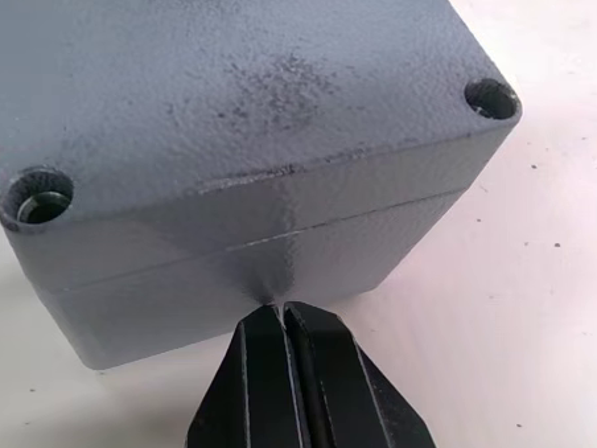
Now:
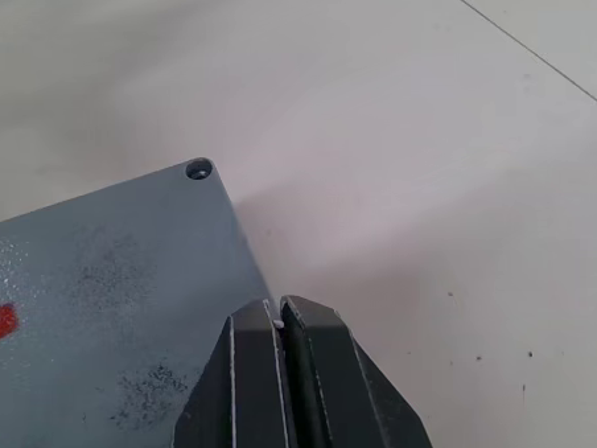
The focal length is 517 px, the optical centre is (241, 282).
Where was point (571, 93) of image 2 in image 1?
out of view
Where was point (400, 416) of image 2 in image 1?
on the gripper
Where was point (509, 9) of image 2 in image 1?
out of view
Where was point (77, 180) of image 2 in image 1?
out of view
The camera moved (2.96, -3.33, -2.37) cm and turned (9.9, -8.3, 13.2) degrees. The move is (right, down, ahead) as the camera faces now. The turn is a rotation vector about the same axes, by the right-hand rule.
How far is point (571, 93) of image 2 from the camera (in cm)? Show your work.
Same point in image 1: out of view, so can't triangulate
Estimated depth ≈ 21.6 cm
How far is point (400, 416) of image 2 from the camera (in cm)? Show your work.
Same point in image 1: it moves with the camera, so can't triangulate
Estimated depth ≈ 6.7 cm
